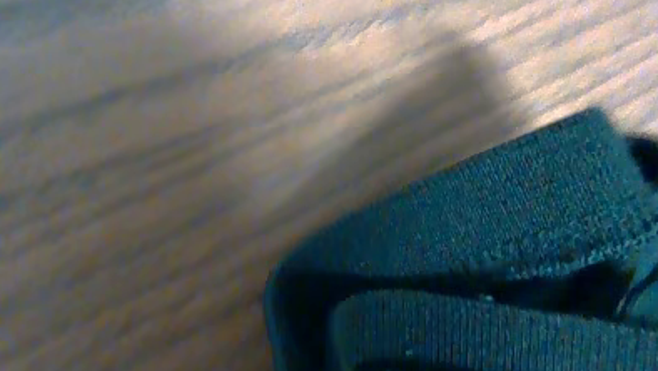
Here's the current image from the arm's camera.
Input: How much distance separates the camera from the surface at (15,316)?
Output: 3.4 inches
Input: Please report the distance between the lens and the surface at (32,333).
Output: 3.4 inches
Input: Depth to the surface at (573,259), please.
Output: 3.7 inches
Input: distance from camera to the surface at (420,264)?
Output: 3.7 inches
